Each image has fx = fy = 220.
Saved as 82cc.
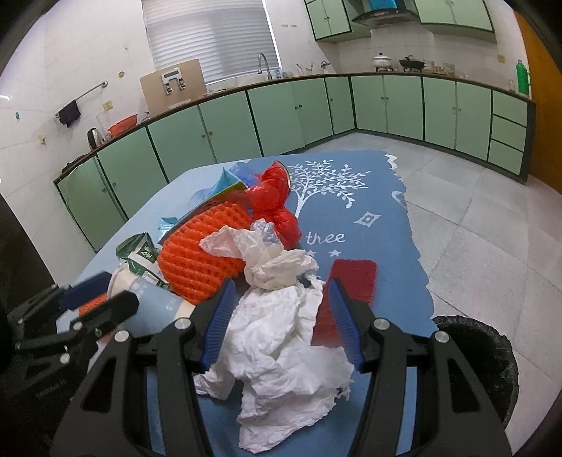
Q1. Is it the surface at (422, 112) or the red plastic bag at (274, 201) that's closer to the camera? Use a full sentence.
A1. Between the surface at (422, 112) and the red plastic bag at (274, 201), the one more in the foreground is the red plastic bag at (274, 201).

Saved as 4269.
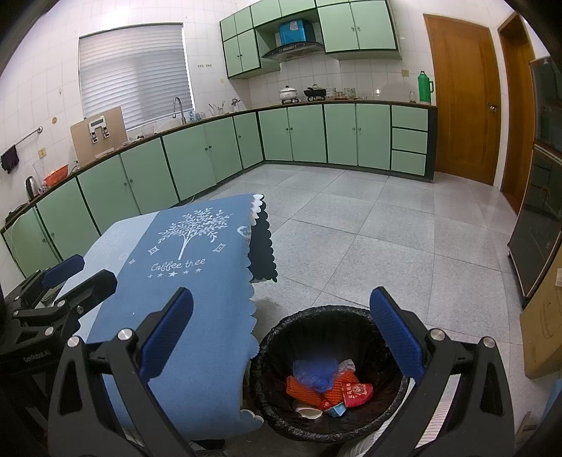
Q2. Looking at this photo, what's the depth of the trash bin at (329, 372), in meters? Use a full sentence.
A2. The scene depth at the trash bin at (329, 372) is 0.498 metres.

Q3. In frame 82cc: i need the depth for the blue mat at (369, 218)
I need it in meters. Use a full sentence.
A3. The blue mat at (369, 218) sits 0.249 metres from the camera.

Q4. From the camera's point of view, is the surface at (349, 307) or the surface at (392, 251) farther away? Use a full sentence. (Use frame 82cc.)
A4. Out of the surface at (392, 251) and the surface at (349, 307), the one further from the camera is the surface at (392, 251).

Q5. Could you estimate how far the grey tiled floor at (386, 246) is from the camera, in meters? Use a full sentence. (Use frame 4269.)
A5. In camera coordinates, the grey tiled floor at (386, 246) has a depth of 1.108 metres.

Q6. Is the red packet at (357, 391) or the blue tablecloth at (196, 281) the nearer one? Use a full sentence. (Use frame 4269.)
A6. The red packet at (357, 391) and the blue tablecloth at (196, 281) differ in depth, and the closer of them is the blue tablecloth.

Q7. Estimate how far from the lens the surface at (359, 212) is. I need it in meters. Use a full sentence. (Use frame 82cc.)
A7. From the lens, the surface at (359, 212) is about 0.266 metres away.

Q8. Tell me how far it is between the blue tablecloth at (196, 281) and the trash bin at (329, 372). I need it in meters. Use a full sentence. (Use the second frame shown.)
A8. Measured in 3D, the distance from the blue tablecloth at (196, 281) to the trash bin at (329, 372) is 0.448 metres.

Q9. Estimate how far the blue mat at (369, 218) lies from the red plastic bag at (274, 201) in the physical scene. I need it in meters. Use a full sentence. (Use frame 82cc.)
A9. The blue mat at (369, 218) lies at a distance from the red plastic bag at (274, 201) of about 0.121 metres.

